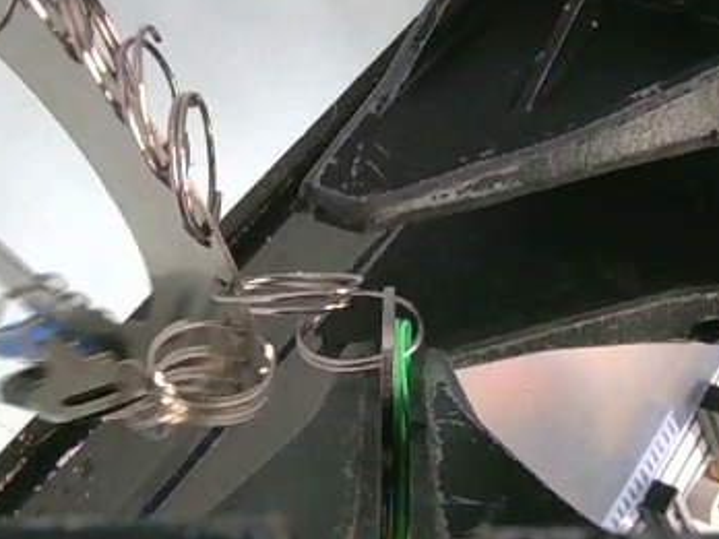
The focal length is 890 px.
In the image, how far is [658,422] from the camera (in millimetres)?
831

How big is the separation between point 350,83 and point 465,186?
0.388 metres

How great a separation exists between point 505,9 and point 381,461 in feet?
0.337

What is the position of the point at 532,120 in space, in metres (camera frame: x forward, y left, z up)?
(0.143, -0.028, 0.024)

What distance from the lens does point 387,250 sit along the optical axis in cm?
17.8

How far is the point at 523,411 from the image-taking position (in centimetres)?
68.0

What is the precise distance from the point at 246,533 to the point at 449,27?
0.447ft

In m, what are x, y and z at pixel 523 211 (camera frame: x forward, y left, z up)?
(0.186, -0.035, 0.012)

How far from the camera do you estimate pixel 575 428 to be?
0.735 metres

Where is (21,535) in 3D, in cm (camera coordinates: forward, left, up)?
(3.5, 1.3, -1.0)

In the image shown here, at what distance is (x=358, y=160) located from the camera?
0.454ft

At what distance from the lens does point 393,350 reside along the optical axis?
134 mm

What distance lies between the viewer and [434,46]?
156mm

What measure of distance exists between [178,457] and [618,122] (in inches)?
15.13

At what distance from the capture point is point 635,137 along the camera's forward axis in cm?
14.0

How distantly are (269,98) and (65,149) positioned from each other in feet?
0.380

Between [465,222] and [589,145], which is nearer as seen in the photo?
[589,145]

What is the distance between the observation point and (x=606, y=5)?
164 mm

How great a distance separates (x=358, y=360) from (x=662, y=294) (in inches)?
2.84

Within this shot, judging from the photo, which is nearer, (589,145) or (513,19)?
(589,145)
